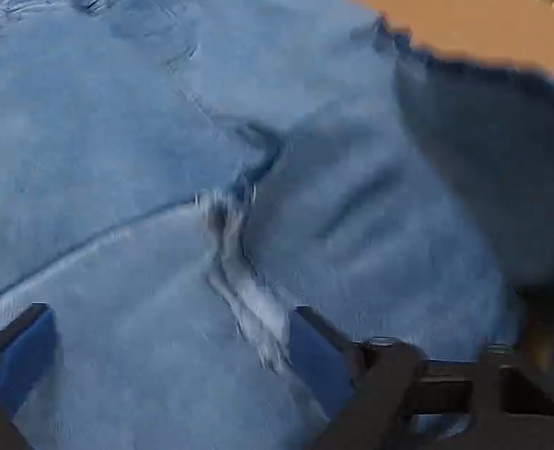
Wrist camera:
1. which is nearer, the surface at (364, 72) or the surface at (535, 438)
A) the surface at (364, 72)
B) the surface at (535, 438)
B) the surface at (535, 438)
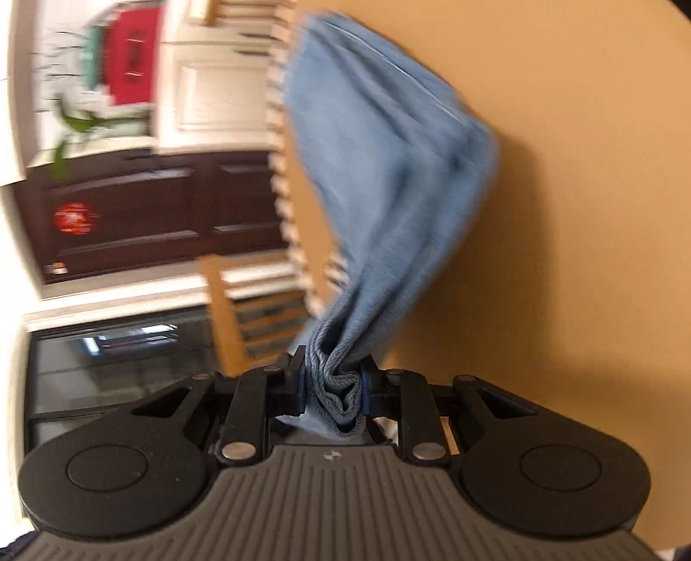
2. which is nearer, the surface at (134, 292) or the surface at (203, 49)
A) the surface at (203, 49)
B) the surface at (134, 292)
A) the surface at (203, 49)
